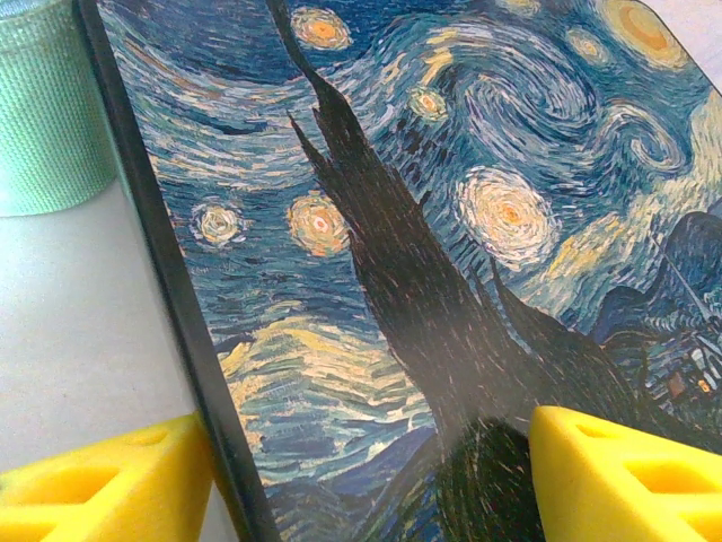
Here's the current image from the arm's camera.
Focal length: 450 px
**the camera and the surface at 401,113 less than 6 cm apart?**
nope

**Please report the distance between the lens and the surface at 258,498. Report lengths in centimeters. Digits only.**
7.2

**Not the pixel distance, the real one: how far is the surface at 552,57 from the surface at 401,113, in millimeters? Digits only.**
76

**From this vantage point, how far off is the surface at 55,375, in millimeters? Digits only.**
141

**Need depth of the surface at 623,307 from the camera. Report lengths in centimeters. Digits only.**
11.8

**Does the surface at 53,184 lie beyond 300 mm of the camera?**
nope

